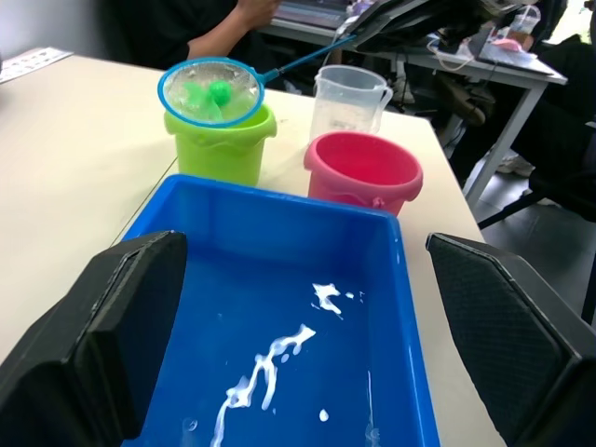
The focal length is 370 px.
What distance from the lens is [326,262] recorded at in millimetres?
325

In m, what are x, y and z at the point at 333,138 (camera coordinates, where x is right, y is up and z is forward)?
(0.039, 0.090, 0.394)

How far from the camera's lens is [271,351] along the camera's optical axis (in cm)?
25.9

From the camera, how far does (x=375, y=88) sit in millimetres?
469

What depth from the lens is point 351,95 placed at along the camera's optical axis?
45.8cm

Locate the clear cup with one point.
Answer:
[348, 96]

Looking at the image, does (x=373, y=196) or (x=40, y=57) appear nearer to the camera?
(x=373, y=196)

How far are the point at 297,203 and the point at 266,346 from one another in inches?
4.43

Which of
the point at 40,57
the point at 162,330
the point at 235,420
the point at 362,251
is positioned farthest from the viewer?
the point at 40,57

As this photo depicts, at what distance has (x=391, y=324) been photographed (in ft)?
0.78

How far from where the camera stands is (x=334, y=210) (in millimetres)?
299

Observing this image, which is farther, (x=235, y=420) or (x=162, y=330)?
(x=235, y=420)

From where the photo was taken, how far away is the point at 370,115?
48.1 cm

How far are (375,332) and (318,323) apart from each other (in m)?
0.04

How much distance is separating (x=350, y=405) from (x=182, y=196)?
0.20 metres

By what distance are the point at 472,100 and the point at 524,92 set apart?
0.478 feet

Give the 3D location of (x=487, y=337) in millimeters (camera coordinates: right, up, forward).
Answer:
(37, -23, 72)

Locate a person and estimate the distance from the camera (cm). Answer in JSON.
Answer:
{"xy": [232, 23], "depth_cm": 84.7}

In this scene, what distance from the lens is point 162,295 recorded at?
0.254ft
